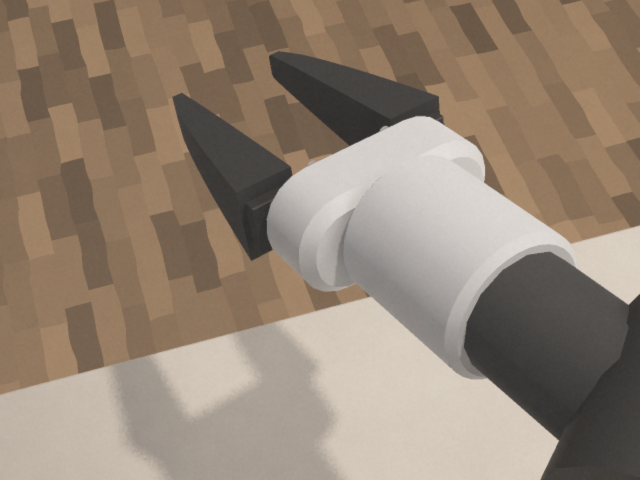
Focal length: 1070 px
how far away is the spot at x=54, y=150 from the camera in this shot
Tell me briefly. Roughly 160cm from the viewpoint.
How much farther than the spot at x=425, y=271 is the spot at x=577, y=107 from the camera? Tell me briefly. By about 129cm.
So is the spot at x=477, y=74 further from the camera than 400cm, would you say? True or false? False.
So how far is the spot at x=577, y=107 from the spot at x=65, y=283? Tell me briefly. Around 81cm.
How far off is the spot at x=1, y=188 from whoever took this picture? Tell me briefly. 156cm, roughly.
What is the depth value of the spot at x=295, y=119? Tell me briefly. It's about 163cm away.
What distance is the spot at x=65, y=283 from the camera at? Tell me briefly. Roughly 146cm from the viewpoint.
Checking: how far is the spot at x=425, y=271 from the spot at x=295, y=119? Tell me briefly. It's about 130cm.
